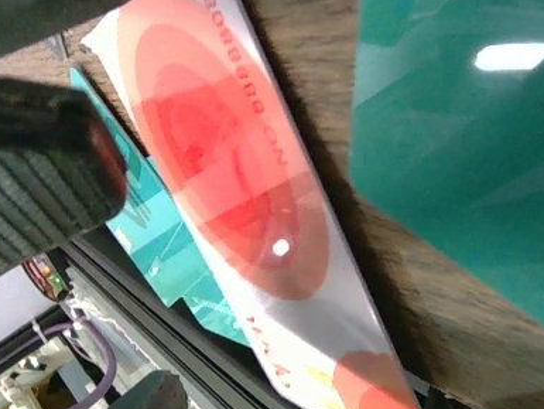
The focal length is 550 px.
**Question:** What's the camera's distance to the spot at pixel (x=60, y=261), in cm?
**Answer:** 39.0 cm

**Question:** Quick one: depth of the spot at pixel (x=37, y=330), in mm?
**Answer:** 786 mm

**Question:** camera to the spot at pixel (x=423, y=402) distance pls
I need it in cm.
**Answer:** 8.4 cm

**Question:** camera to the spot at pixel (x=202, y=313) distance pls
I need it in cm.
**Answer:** 15.7 cm

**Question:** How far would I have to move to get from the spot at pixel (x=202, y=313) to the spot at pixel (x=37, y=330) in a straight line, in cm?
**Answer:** 71.6 cm

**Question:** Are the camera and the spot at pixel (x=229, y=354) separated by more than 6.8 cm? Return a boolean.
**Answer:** True

